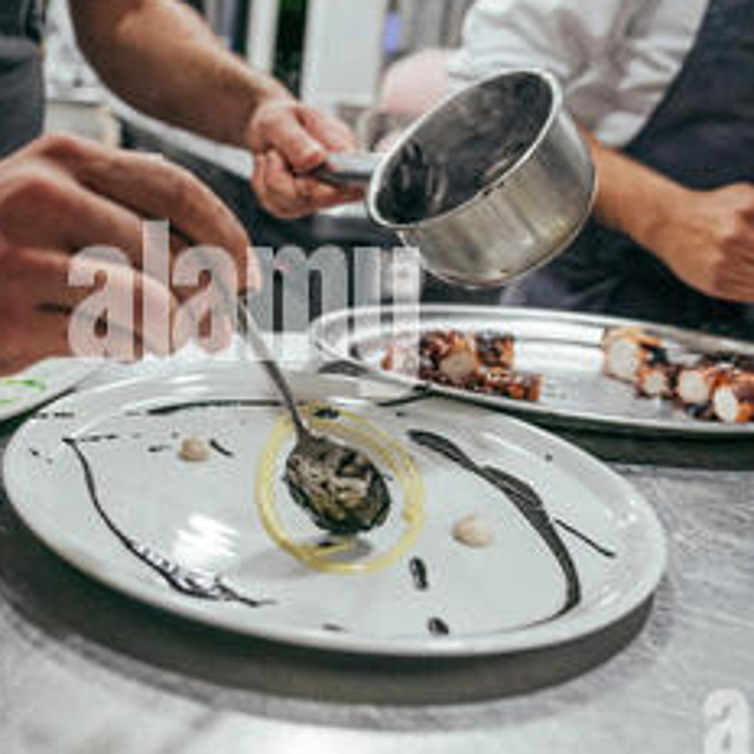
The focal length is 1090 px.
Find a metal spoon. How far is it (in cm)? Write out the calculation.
Position in the image: (323, 459)
Edge pixels: (235, 300), (365, 531)
Apparent size = √((365 − 235)² + (531 − 300)²) = 265 px
True size ≈ 11.4 cm
Depth = focal length × true size ÷ apparent size = 1090 × 11.4 ÷ 265 = 46.9 cm
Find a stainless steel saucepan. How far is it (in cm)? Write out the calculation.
Position in the image: (482, 180)
Edge pixels: (368, 209), (586, 154)
Apparent size = √((586 − 368)² + (209 − 154)²) = 225 px
True size ≈ 11.7 cm
Depth = focal length × true size ÷ apparent size = 1090 × 11.7 ÷ 225 = 56.7 cm
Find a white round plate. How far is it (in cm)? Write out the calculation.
Position in the image: (349, 586)
Edge pixels: (4, 469), (661, 567)
Apparent size = √((661 − 4)² + (567 − 469)²) = 664 px
True size ≈ 27.5 cm
Depth = focal length × true size ÷ apparent size = 1090 × 27.5 ÷ 664 = 45.1 cm
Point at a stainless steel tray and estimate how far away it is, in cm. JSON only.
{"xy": [583, 372], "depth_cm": 72.1}
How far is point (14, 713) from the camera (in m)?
0.358
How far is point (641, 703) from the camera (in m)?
0.387
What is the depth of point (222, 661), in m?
0.386
